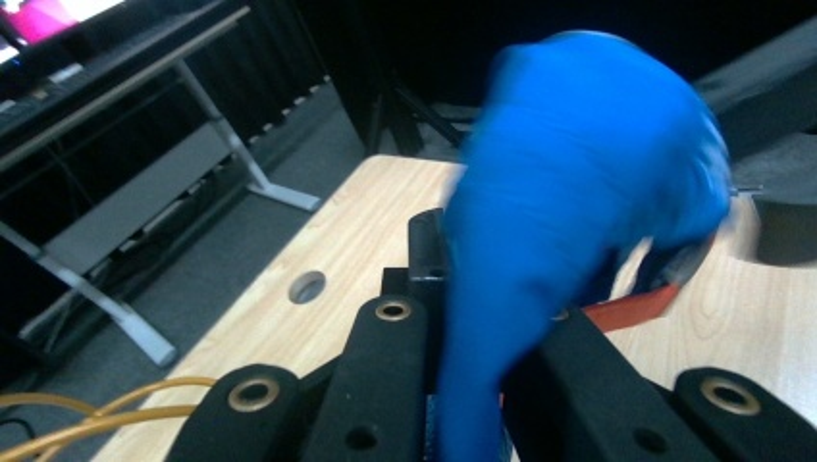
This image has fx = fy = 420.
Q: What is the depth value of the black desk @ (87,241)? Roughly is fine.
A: 145 cm
